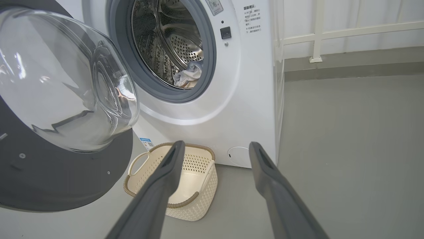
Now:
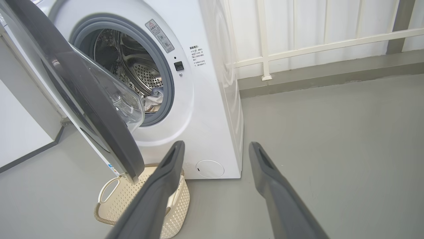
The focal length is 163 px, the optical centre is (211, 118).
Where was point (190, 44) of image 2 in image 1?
[245, 4]
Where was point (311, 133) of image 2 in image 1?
[368, 131]
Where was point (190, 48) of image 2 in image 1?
[244, 9]
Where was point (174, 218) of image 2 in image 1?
[201, 204]
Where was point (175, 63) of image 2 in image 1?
[222, 30]
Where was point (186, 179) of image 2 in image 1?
[216, 163]
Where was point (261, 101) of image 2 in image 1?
[305, 87]
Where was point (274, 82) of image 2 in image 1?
[324, 66]
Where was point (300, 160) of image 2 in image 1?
[351, 160]
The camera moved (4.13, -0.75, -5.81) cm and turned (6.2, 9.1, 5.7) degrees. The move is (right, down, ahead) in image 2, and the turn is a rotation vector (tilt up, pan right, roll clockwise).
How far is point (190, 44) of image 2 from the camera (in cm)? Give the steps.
Same point in image 1: (245, 4)
Lens distortion: small
With the camera's turn undone = (245, 4) rotated by (-6.2, -9.1, -5.7) degrees = (208, 29)
Disparity in x = 208 - 190 = 18 px
Pixels from centre = 208 - 211 = -3 px
Depth = (focal length × move right - pixels from centre × move ahead) / disparity = (163 × 4.13 - (-3) × (-5.81)) / 18 = (673.19 - 17.43) / 18 = 655.76 / 18 = 36.4 cm
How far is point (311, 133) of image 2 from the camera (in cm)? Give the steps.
Same point in image 1: (368, 131)
Lens distortion: too large to triangulate
Depth ≈ 71.8 cm
